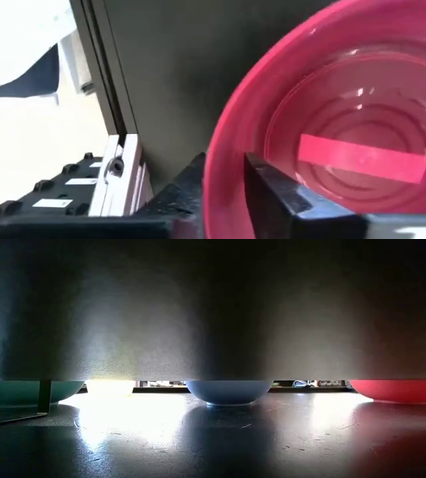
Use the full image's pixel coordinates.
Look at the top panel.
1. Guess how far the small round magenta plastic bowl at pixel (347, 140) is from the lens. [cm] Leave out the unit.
12
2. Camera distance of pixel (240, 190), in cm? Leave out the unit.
11
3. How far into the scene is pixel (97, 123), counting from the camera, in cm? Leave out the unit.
103
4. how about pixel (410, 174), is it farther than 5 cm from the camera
Yes
